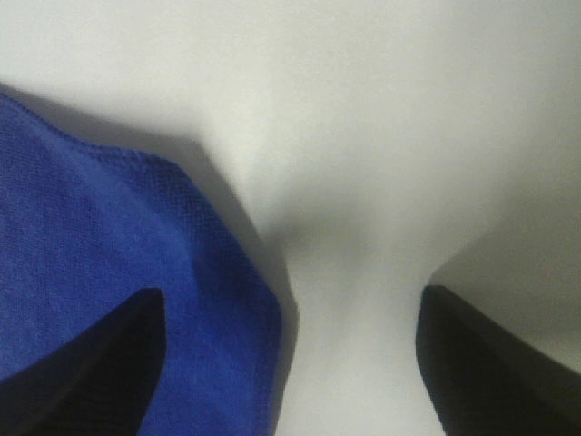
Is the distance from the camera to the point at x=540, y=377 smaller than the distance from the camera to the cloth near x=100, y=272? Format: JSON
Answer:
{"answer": true}
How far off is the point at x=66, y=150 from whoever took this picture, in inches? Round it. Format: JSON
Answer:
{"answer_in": 6}
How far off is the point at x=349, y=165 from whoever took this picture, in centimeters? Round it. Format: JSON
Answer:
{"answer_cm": 13}
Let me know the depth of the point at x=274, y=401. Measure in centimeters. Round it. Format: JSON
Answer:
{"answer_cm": 16}
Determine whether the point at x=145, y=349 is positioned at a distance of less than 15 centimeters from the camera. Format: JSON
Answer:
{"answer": true}
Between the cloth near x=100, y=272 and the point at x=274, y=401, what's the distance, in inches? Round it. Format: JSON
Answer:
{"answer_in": 3}
